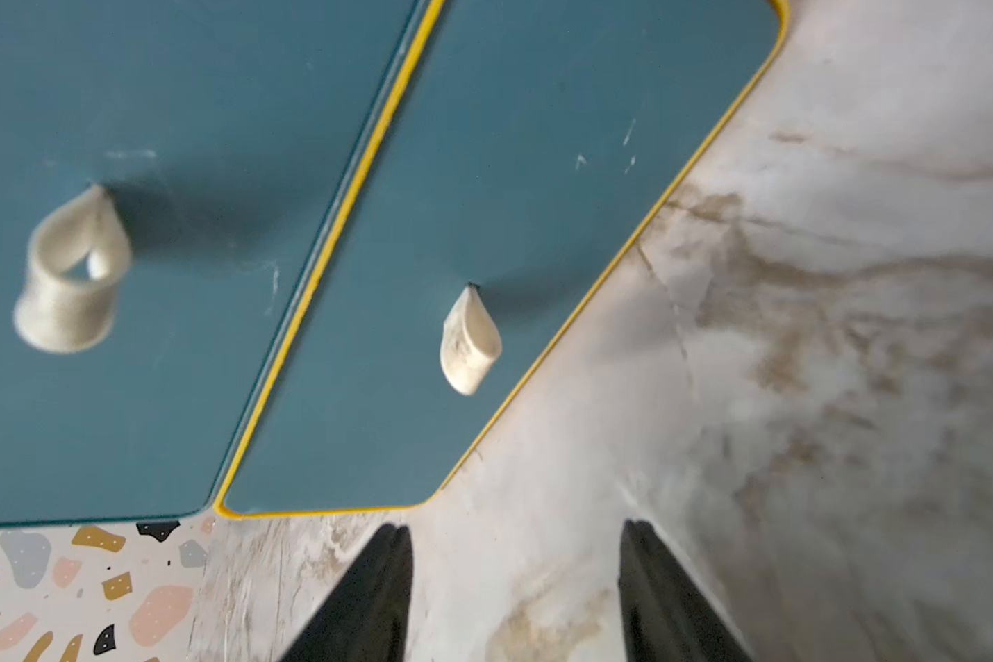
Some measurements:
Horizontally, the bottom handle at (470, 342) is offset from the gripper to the left.
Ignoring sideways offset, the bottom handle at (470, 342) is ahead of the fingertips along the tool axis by 0.028 m.
